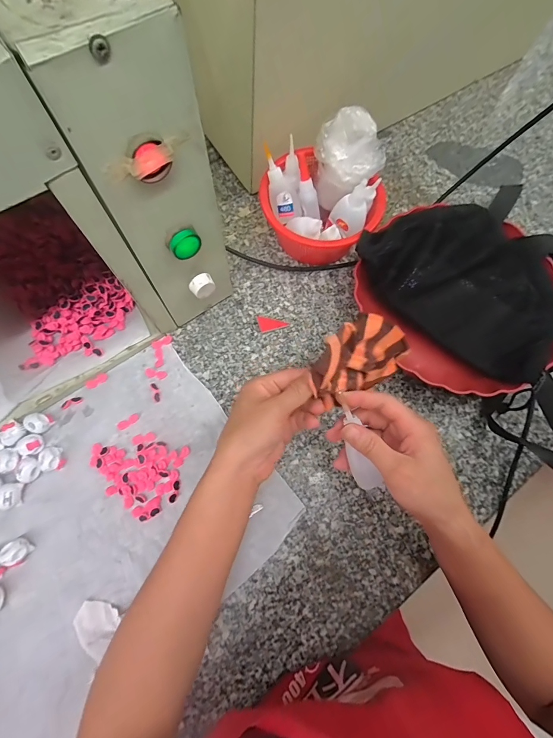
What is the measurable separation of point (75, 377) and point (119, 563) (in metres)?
0.206

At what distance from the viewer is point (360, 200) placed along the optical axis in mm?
394

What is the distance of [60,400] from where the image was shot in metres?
0.390

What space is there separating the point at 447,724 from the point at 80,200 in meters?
0.380

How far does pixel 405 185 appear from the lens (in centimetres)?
50.9

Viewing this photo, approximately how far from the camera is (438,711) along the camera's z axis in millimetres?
191

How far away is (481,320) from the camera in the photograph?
376 millimetres

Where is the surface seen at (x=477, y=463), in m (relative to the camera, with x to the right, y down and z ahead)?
(0.230, 0.108, 0.382)

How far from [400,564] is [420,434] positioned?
0.552 ft

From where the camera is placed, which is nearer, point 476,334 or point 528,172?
point 476,334

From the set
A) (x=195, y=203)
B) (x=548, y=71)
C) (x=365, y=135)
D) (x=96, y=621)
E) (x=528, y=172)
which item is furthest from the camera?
(x=548, y=71)

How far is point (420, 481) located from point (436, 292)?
0.230 meters

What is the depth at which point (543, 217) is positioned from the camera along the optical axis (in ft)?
1.634

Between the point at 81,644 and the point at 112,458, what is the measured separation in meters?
0.170

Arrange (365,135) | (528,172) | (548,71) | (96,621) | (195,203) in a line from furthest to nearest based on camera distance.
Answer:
(548,71), (528,172), (365,135), (96,621), (195,203)

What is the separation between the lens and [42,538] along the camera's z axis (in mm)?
348

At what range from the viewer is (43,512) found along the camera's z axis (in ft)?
1.155

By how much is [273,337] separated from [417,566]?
29.8cm

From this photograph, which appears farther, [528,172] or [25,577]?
[528,172]

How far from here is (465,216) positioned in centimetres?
35.4

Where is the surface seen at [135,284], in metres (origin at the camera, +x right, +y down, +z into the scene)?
(-0.132, -0.080, 0.315)

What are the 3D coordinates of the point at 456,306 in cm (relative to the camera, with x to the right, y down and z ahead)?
(20.6, -7.2, 38.4)
